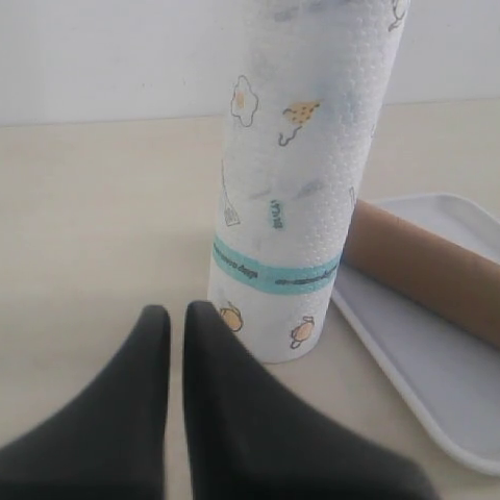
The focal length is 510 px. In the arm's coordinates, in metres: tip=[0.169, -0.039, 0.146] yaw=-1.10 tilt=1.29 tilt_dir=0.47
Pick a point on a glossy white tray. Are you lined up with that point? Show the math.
Glossy white tray: at (430, 385)
Where the gripper would land if it went straight down: below the image
Error right in the image ≈ 0.162 m
Error up in the image ≈ 0.124 m
Image right, in the arm's axes = (cos(yaw), sin(yaw)) = (cos(-1.10), sin(-1.10)) = (0.454, -0.891)
Image up, in the arm's axes = (-sin(yaw), cos(yaw)) = (0.891, 0.454)
Move = error right × image right + error up × image up = 0.162 × (0.454, -0.891) + 0.124 × (0.891, 0.454) = (0.184, -0.088) m
Target = tip + move = (0.169, -0.039) + (0.184, -0.088) = (0.353, -0.127) m
Length of the move = √(0.184² + (-0.088)²) = 0.204 m
Lined up (within 0.02 m)? 0.204 ≥ 0.02, so no
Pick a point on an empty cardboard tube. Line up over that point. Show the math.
Empty cardboard tube: at (424, 272)
Where the gripper would land if it went straight down: below the image
Error right in the image ≈ 0.176 m
Error up in the image ≈ 0.196 m
Image right, in the arm's axes = (cos(yaw), sin(yaw)) = (cos(-1.10), sin(-1.10)) = (0.454, -0.891)
Image up, in the arm's axes = (-sin(yaw), cos(yaw)) = (0.891, 0.454)
Move = error right × image right + error up × image up = 0.176 × (0.454, -0.891) + 0.196 × (0.891, 0.454) = (0.255, -0.068) m
Target = tip + move = (0.169, -0.039) + (0.255, -0.068) = (0.424, -0.107) m
Length of the move = √(0.255² + (-0.068)²) = 0.264 m
Lined up before the move (within 0.02 m)? 0.264 ≥ 0.02, so no
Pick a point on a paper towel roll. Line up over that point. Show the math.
Paper towel roll: at (298, 176)
Where the gripper would land if it went straight down: below the image
Error right in the image ≈ 0.061 m
Error up in the image ≈ 0.152 m
Image right, in the arm's axes = (cos(yaw), sin(yaw)) = (cos(-1.10), sin(-1.10)) = (0.454, -0.891)
Image up, in the arm's axes = (-sin(yaw), cos(yaw)) = (0.891, 0.454)
Move = error right × image right + error up × image up = 0.061 × (0.454, -0.891) + 0.152 × (0.891, 0.454) = (0.163, 0.015) m
Target = tip + move = (0.169, -0.039) + (0.163, 0.015) = (0.332, -0.024) m
Length of the move = √(0.163² + 0.015²) = 0.164 m
Lined up before the move (within 0.02 m)? 0.164 ≥ 0.02, so no
